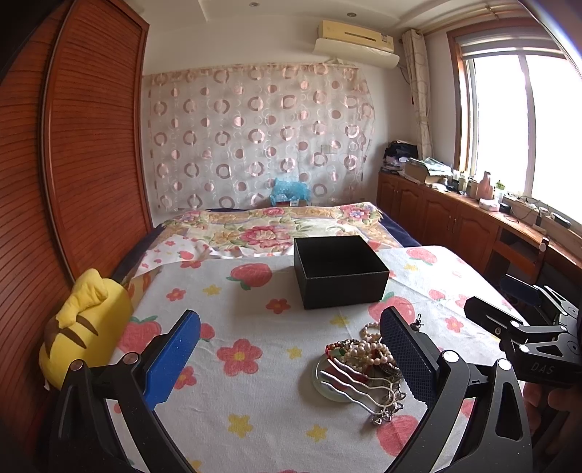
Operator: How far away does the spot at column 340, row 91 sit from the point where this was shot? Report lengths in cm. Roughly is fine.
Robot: 178 cm.
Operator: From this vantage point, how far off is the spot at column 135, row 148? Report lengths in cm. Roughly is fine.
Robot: 95 cm.
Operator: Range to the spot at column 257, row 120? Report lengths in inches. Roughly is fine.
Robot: 73 in.
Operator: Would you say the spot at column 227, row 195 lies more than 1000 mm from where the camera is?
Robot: Yes.
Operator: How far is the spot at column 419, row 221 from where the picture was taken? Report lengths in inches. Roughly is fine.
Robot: 66 in.
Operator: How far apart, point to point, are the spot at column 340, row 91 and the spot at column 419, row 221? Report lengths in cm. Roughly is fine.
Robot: 144 cm.
